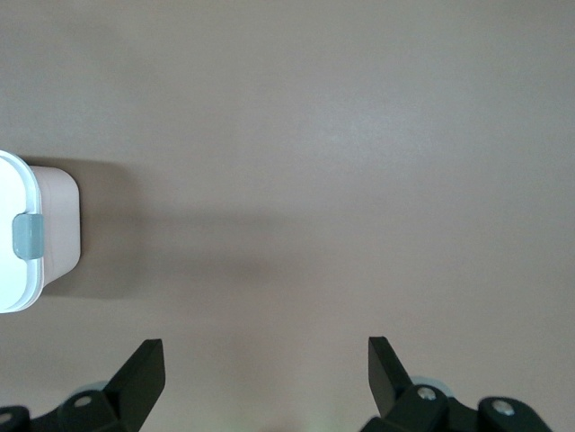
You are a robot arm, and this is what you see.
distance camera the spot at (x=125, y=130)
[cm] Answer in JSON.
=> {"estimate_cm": 61.4}
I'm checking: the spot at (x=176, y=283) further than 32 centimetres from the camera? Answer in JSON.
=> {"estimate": true}
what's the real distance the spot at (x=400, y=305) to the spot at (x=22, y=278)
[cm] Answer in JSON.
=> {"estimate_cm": 61.0}
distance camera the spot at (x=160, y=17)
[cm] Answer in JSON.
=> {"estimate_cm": 58.3}
